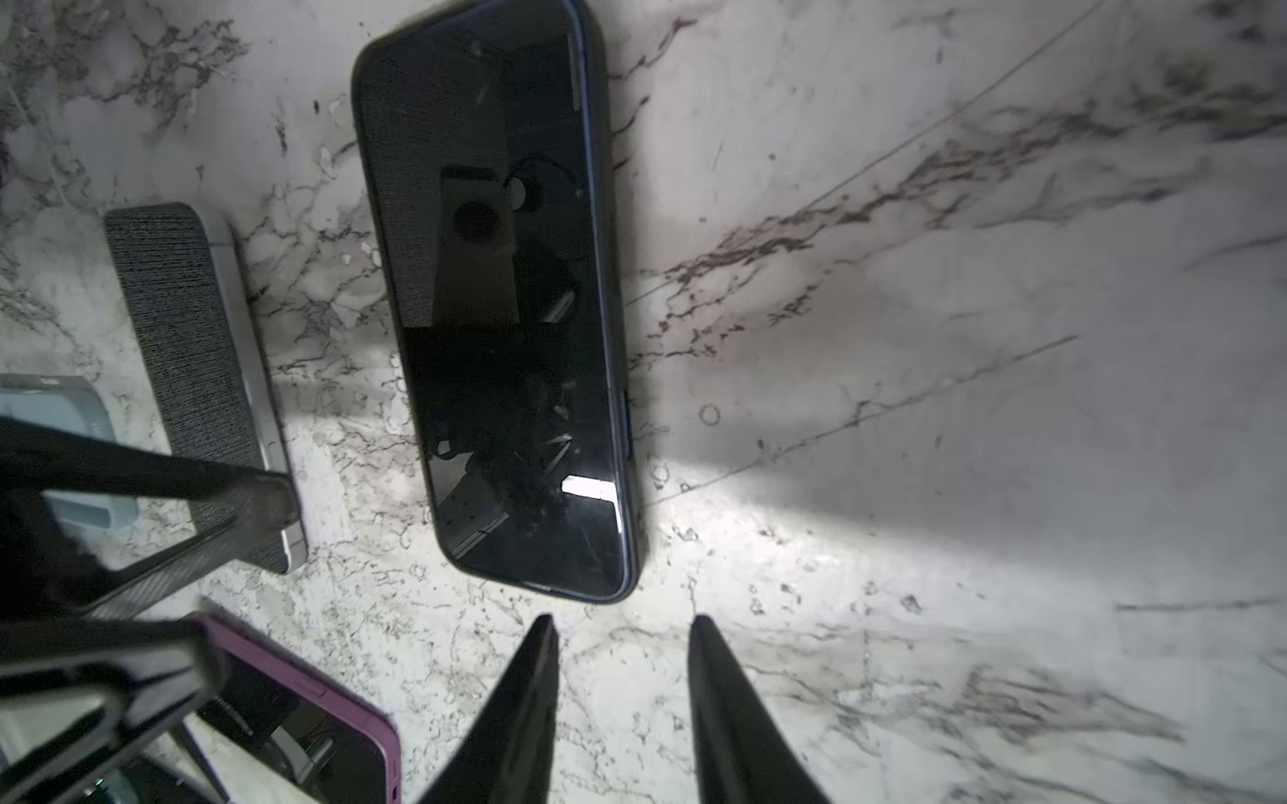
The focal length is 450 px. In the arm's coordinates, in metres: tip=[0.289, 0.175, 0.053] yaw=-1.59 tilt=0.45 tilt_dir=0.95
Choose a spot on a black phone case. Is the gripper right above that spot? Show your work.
Black phone case: pixel (587, 35)
Spot straight below the gripper: (673, 539)
Gap right in the image ≈ -0.018 m
Gap up in the image ≈ 0.119 m
Image right, in the arm's axes = (cos(yaw), sin(yaw)) = (cos(-1.59), sin(-1.59)) = (-0.019, -1.000)
Image up, in the arm's axes = (-sin(yaw), cos(yaw)) = (1.000, -0.019)
Move = gap right × image right + gap up × image up = -0.018 × (-0.019, -1.000) + 0.119 × (1.000, -0.019) = (0.119, 0.016) m
New position = tip + move = (0.289, 0.175) + (0.119, 0.016) = (0.408, 0.191) m
Distance to move = √(0.119² + 0.016²) = 0.120 m
Lined up (within 0.02 m)? 0.120 ≥ 0.02, so no
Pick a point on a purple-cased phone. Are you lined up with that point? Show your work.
Purple-cased phone: pixel (270, 660)
Spot straight below the gripper: (673, 539)
Gap right in the image ≈ -0.203 m
Gap up in the image ≈ -0.104 m
Image right, in the arm's axes = (cos(yaw), sin(yaw)) = (cos(-1.59), sin(-1.59)) = (-0.019, -1.000)
Image up, in the arm's axes = (-sin(yaw), cos(yaw)) = (1.000, -0.019)
Move = gap right × image right + gap up × image up = -0.203 × (-0.019, -1.000) + (-0.104) × (1.000, -0.019) = (-0.100, 0.205) m
New position = tip + move = (0.289, 0.175) + (-0.100, 0.205) = (0.189, 0.380) m
Distance to move = √((-0.100)² + 0.205²) = 0.228 m
Lined up (within 0.02 m)? 0.228 ≥ 0.02, so no
